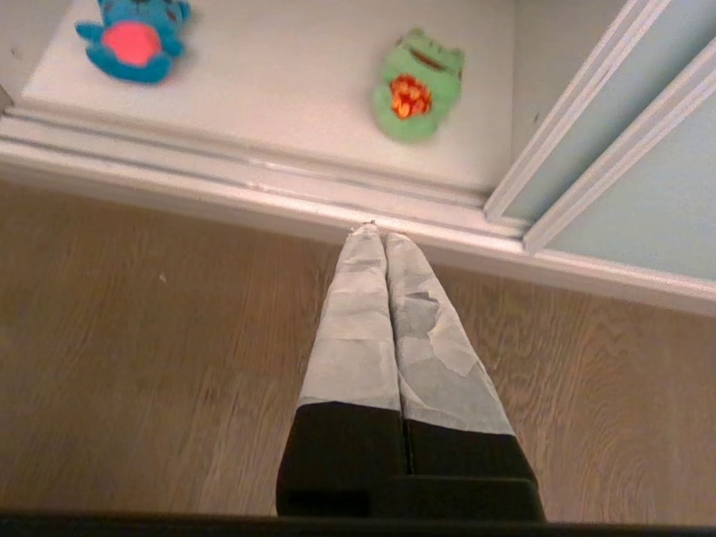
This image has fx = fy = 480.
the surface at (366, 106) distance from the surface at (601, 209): 39.0 cm.
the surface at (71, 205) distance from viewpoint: 74.9 cm.
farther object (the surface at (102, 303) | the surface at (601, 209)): The surface at (102, 303).
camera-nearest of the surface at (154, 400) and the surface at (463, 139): The surface at (154, 400).
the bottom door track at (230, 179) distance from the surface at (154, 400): 33.9 cm.
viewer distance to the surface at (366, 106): 78.4 cm.
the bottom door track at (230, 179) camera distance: 71.8 cm.
